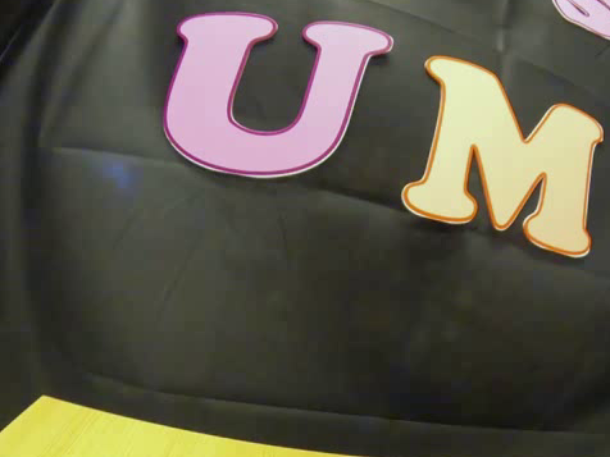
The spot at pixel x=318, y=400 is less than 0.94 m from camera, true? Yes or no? yes
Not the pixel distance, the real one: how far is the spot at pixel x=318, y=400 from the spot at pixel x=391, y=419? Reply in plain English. The segment joining the spot at pixel x=318, y=400 and the spot at pixel x=391, y=419 has a length of 0.111 m.
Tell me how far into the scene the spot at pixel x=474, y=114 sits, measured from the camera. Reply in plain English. Measured from the camera, the spot at pixel x=474, y=114 is 0.532 m away.
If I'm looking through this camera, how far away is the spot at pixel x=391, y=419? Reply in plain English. The camera's distance to the spot at pixel x=391, y=419 comes out to 0.489 m.
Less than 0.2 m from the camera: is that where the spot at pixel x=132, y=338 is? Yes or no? no
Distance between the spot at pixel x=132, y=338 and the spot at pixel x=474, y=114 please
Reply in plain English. The segment joining the spot at pixel x=132, y=338 and the spot at pixel x=474, y=114 has a length of 0.585 m.
